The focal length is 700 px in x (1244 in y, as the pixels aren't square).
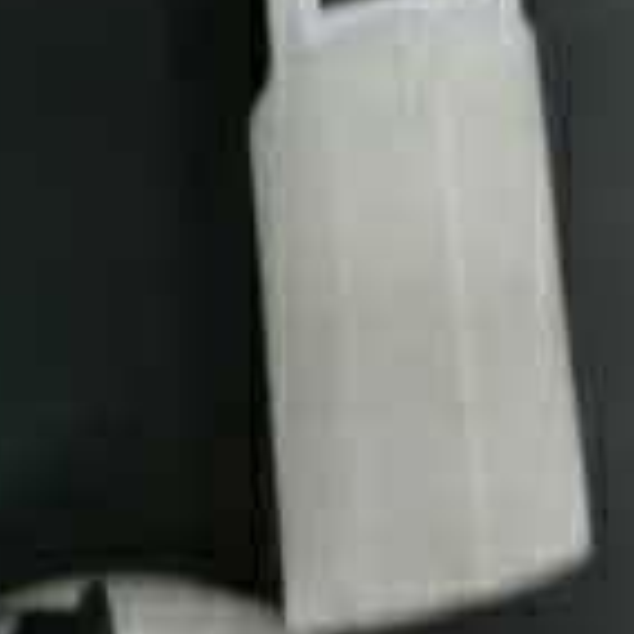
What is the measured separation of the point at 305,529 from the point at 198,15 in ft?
0.199

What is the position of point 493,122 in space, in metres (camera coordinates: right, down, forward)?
(0.021, -0.013, 0.082)

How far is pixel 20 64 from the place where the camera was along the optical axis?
0.123 meters

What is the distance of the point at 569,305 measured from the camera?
12.2 centimetres

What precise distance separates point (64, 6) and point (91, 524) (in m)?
0.050

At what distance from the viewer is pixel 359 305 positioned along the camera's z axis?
0.266ft

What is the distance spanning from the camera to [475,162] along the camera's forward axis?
0.266 feet

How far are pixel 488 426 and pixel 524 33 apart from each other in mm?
29

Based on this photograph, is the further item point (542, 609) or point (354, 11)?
point (542, 609)

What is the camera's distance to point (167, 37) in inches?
4.83

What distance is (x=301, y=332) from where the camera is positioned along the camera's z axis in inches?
3.35

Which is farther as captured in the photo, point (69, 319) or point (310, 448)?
point (69, 319)

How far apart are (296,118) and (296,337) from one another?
0.015m

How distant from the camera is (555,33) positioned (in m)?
0.121

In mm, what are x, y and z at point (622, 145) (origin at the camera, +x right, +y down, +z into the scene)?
(54, -17, 121)

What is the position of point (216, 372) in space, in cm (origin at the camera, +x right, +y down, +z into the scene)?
(-1.7, 0.5, 12.2)

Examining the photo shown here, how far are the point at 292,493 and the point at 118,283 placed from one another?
50 mm

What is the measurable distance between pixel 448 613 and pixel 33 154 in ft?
0.276

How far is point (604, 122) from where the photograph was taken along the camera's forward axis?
122 mm

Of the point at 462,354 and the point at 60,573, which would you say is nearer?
the point at 462,354

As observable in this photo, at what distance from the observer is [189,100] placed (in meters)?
0.123
